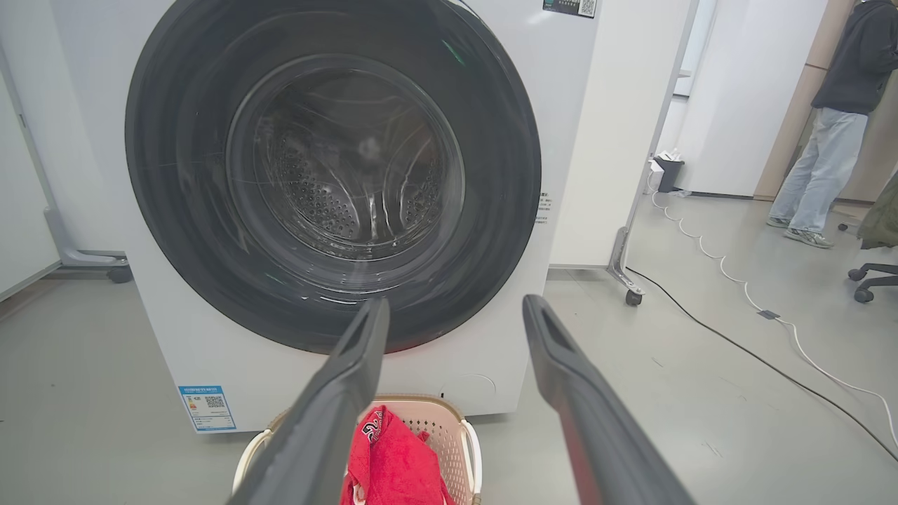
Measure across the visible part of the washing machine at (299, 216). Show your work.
Actual span ≈ 55.1 cm
Opposite edges: (116, 216), (556, 216)
Apparent span = 556 − 116 = 440 px
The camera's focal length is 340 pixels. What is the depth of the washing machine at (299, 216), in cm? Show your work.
Depth = focal length × actual span ÷ apparent span = 340 × 55.1 ÷ 440 = 42.6 cm
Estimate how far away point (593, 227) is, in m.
1.16
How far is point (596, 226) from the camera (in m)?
1.16
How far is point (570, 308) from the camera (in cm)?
111.6
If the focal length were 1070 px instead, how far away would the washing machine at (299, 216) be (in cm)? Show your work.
Depth = focal length × actual span ÷ apparent span = 1070 × 55.1 ÷ 440 = 134.0 cm
